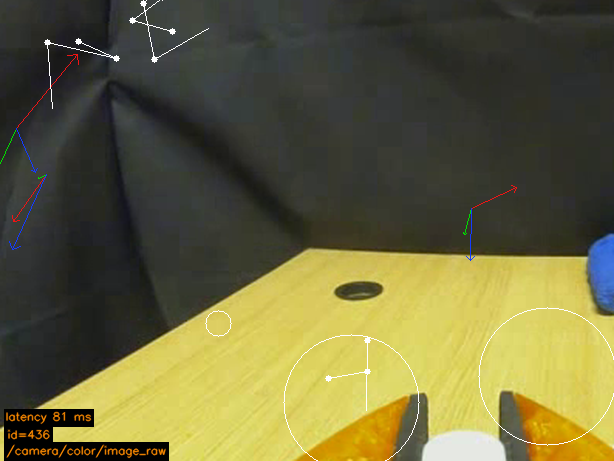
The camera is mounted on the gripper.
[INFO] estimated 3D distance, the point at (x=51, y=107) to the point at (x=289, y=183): 35.3 centimetres
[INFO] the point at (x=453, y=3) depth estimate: 48.1 centimetres
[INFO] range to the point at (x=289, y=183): 66.4 centimetres
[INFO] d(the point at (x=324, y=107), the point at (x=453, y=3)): 21.3 centimetres
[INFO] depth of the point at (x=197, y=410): 34.7 centimetres
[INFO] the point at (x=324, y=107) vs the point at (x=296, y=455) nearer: the point at (x=296, y=455)
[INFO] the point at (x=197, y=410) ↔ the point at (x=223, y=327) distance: 16.3 centimetres
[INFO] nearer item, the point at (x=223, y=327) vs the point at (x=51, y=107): the point at (x=223, y=327)
